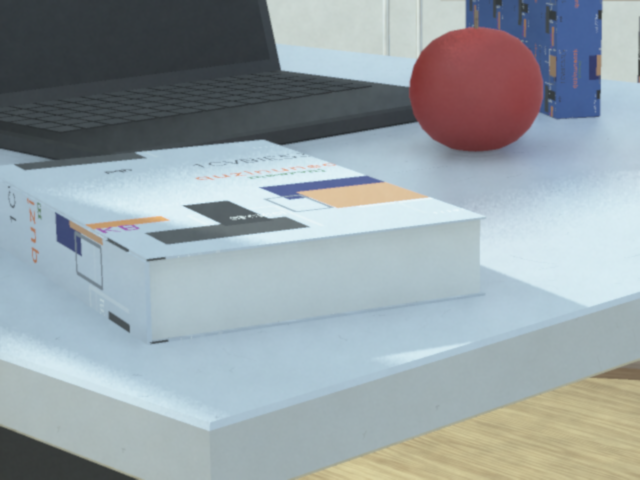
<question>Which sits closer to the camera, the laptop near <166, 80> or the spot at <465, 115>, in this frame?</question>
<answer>The spot at <465, 115> is closer to the camera.</answer>
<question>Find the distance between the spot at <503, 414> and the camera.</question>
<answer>Approximately 101.1 in.</answer>
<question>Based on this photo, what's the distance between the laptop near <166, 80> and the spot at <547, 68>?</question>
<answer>Straight line: 10.9 in.</answer>
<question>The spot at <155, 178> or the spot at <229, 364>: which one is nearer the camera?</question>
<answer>It's the spot at <229, 364>.</answer>
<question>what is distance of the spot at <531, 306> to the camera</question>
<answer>Roughly 29.1 in.</answer>
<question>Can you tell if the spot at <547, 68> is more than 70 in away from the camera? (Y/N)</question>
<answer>N</answer>
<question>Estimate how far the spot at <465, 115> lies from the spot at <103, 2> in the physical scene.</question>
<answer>I'd say 13.3 in.</answer>
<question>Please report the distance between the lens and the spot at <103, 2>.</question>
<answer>The depth is 50.2 in.</answer>
